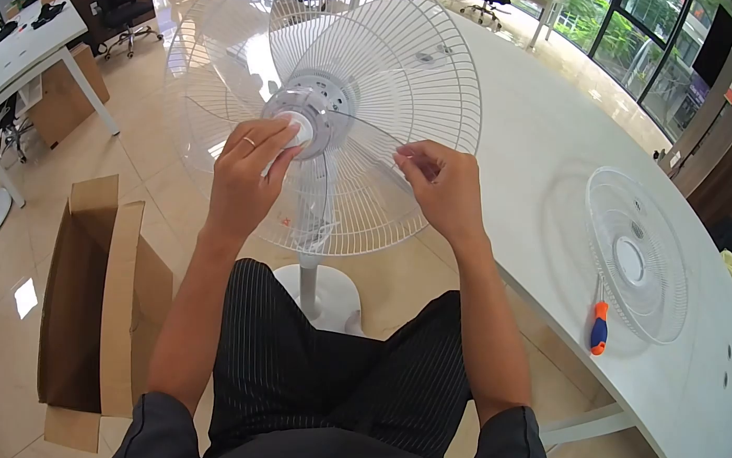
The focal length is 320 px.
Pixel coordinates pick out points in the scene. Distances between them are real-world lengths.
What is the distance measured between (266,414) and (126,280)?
20.03 inches

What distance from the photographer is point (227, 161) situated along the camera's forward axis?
27.9 cm

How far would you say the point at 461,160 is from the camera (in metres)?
0.32

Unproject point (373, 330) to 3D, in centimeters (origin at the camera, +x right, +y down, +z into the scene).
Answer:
(3.6, 40.5, 124.2)

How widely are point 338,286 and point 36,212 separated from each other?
2.04m

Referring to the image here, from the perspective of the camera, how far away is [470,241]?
327 millimetres

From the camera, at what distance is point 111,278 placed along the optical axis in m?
0.64

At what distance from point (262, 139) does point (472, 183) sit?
0.22m

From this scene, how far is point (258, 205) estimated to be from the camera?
30.7cm

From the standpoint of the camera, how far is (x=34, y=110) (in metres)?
1.31

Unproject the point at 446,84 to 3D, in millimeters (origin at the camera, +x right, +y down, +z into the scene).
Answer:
(105, -178, 365)

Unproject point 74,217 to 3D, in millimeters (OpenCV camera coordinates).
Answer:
(-972, -28, 746)

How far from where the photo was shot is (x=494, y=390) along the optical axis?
0.33 meters

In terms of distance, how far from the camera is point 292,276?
1110 mm

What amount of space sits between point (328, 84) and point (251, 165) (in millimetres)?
195

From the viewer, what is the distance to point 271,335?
23.19 inches

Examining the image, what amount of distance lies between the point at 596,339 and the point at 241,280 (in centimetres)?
73.2
